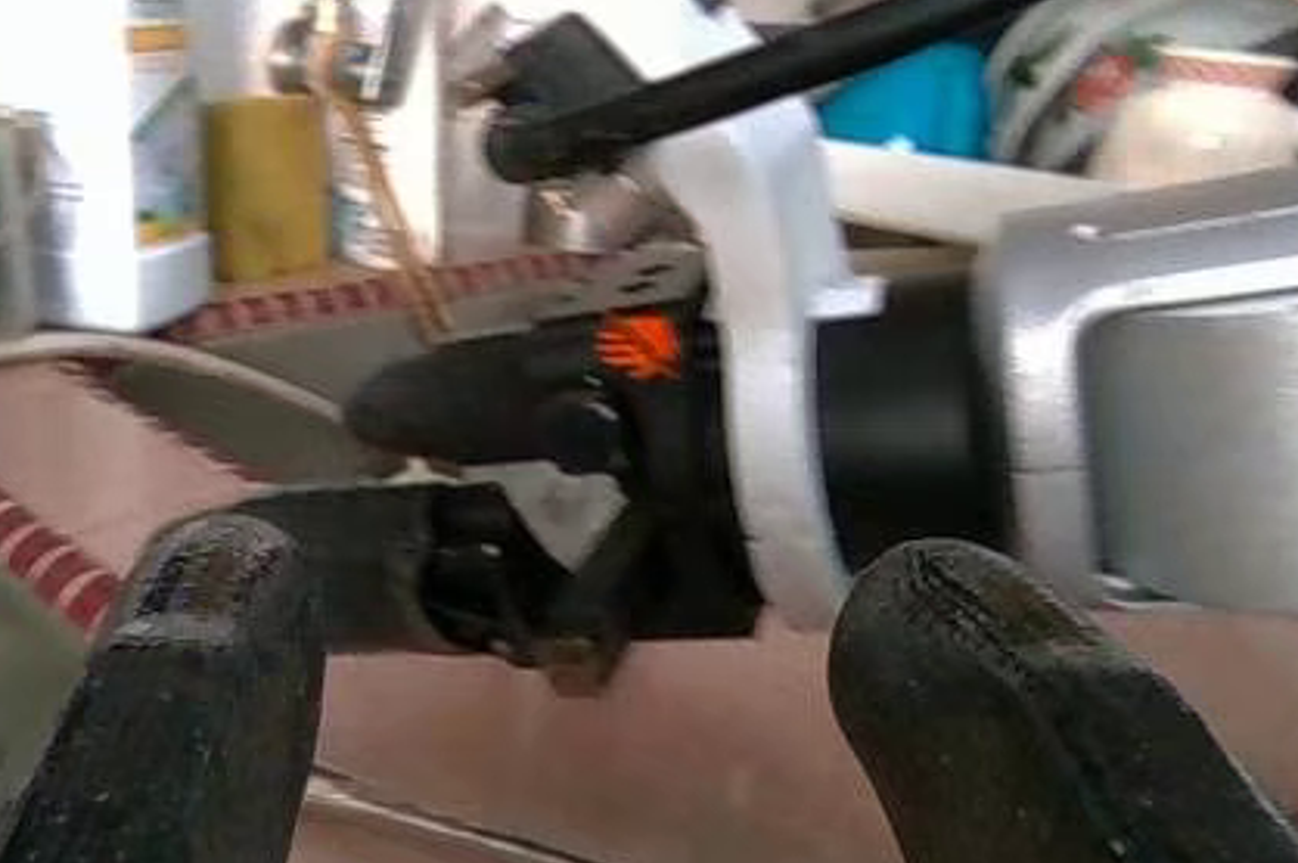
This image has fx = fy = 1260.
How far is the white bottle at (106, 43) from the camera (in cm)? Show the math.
True size ≈ 7.4 cm
Edges: (7, 48), (187, 40)
Size in pixels = √((187 - 7)² + (48 - 40)²) = 180 px
Depth = focal length · true size / size in pixels = 1260 · 7.4 / 180 = 51.8 cm
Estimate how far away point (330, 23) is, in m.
0.65
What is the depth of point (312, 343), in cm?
63.6
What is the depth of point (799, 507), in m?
0.18
